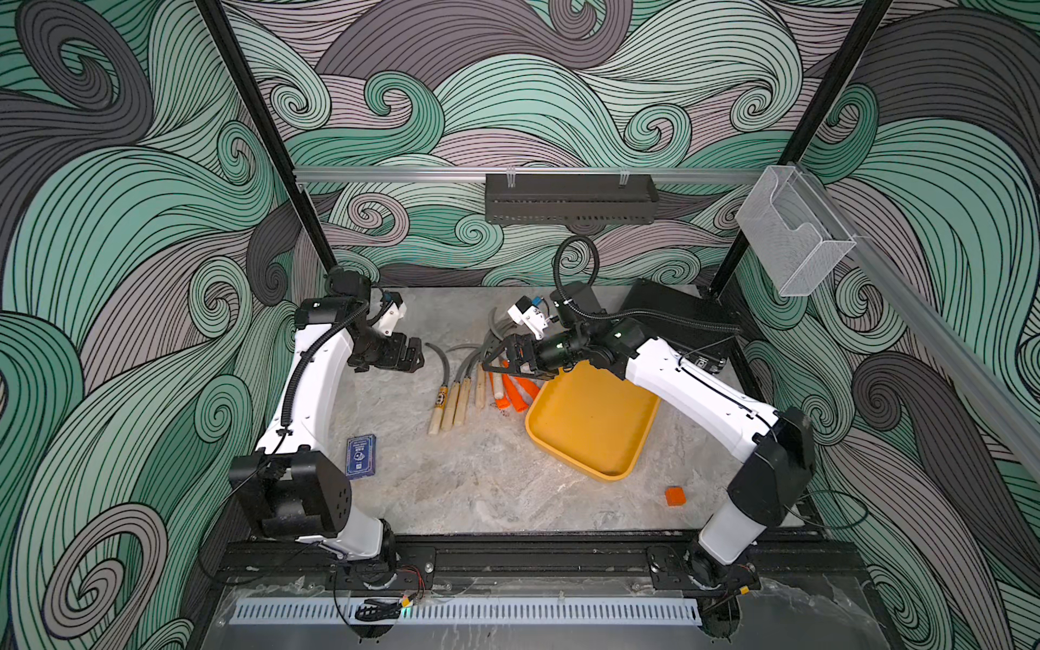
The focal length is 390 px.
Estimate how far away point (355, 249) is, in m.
1.170
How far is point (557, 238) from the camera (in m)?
1.150
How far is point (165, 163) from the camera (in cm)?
63.9
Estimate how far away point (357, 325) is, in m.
0.575
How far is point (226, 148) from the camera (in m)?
0.780
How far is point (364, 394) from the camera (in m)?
1.000
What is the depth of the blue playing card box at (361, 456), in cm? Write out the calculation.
Actual size ≈ 9.4 cm
Opposite edges: (361, 434), (361, 478)
Apparent size = 478 − 434 = 44 px
Depth = focal length × actual size ÷ apparent size = 390 × 9.4 ÷ 44 = 83.3 cm
